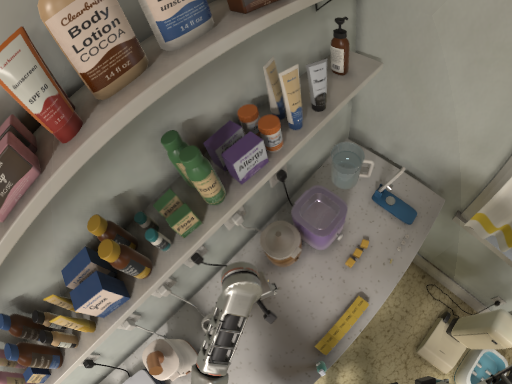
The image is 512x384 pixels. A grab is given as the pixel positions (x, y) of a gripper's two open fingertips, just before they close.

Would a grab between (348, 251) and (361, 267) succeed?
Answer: No

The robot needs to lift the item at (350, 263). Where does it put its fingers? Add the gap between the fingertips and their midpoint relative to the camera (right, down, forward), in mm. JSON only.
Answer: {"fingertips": [[343, 254], [356, 271]], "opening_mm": 79, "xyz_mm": [336, 254, 867]}

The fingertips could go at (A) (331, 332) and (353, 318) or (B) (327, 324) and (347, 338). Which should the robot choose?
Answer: B

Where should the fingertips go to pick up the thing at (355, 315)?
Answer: [[334, 319], [350, 331]]

